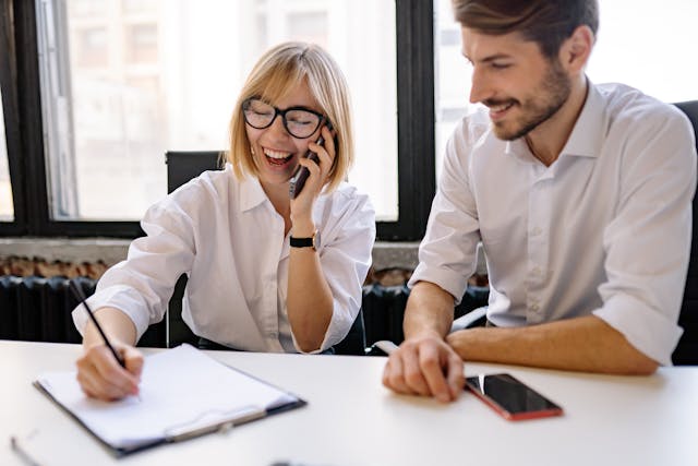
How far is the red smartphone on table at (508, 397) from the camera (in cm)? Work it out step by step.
Endpoints: (465, 379), (563, 414)
Actual size ~ 14.7 cm
Size in the image = sqrt((563 - 465)**2 + (414 - 379)**2) = 104 px
Focal length ~ 660 px
Depth = focal length * actual size / size in the image = 660 * 14.7 / 104 = 93.3 cm
